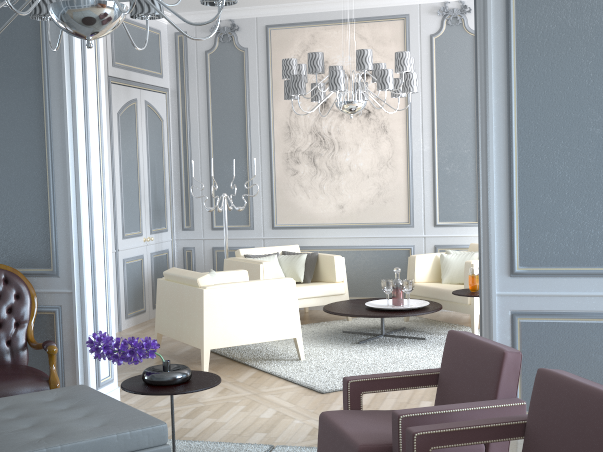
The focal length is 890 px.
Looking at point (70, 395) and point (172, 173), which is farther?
point (172, 173)

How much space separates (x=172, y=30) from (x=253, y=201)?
1.76m

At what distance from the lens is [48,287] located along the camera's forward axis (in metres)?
4.63

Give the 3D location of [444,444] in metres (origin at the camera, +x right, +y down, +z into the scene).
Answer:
(0.42, 0.65, 2.63)

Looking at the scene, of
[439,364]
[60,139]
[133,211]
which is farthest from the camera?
[133,211]

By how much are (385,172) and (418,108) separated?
2.04 ft

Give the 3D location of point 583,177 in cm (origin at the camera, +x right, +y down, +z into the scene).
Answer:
(124, -21, 392)

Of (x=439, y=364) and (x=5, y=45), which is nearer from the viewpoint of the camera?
(x=5, y=45)

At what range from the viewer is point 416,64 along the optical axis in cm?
768

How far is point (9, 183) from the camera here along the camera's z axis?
4.65 meters

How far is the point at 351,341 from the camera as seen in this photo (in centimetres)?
643

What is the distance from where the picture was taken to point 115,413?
3.27 m

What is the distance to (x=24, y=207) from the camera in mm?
4631

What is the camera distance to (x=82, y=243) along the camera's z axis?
15.0 ft

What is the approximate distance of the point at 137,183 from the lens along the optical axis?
7.58 meters

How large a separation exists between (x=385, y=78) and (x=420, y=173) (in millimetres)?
1846

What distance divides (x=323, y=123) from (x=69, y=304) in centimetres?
384

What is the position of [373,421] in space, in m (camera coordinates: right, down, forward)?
(0.25, 0.69, 3.12)

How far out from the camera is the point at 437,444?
2624 millimetres

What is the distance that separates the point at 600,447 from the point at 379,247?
18.2ft

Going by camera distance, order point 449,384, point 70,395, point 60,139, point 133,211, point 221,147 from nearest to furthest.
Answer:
point 449,384 < point 70,395 < point 60,139 < point 133,211 < point 221,147

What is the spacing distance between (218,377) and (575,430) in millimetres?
1674

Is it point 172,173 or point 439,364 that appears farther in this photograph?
point 172,173
